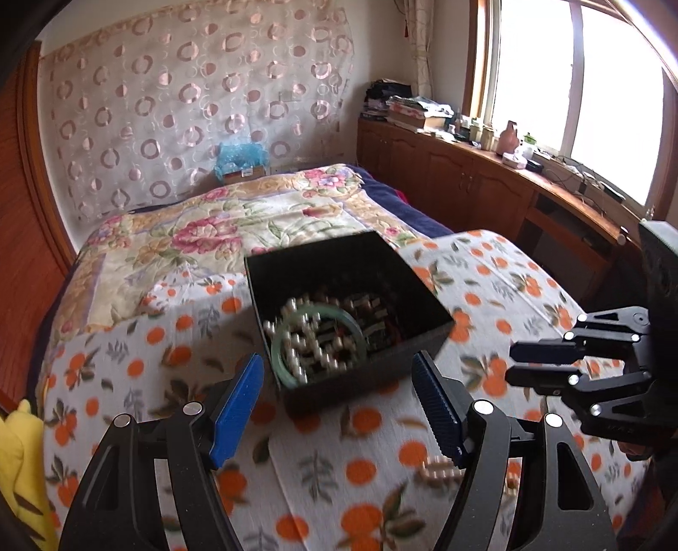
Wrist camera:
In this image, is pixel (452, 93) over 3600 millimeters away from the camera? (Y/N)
N

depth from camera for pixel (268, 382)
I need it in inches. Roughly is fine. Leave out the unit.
7

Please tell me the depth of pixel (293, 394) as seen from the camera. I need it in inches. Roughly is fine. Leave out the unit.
5

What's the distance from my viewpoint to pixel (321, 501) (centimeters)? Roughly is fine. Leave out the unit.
12

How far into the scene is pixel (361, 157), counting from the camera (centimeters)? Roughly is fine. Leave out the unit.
206

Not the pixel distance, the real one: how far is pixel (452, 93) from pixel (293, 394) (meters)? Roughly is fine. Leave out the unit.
2.12

